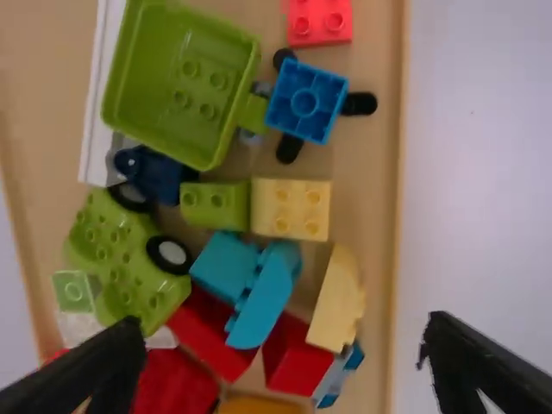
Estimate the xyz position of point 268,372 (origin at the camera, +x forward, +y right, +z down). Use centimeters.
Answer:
(19.6, -0.9, 9.5)

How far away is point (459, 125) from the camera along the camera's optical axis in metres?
0.171

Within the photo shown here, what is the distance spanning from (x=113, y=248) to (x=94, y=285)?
0.037 meters

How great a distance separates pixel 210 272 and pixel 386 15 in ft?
0.532

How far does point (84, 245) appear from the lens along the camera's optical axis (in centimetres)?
20.8

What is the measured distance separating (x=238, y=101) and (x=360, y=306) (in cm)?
11.8

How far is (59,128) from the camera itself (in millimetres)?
228

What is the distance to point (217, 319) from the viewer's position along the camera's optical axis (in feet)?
0.657

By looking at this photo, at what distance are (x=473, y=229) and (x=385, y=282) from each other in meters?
0.056

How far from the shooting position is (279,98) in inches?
6.35

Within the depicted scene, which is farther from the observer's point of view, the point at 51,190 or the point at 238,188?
the point at 51,190

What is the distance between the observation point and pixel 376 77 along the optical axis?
6.79 inches

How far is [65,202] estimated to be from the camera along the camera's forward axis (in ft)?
0.787

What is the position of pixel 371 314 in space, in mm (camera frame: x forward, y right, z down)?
(201, 53, 62)

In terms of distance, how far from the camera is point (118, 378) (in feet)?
0.267

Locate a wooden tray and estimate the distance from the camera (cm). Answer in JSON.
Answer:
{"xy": [390, 216], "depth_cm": 18.6}

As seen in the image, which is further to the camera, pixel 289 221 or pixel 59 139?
pixel 59 139

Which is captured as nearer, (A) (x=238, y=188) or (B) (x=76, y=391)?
(B) (x=76, y=391)
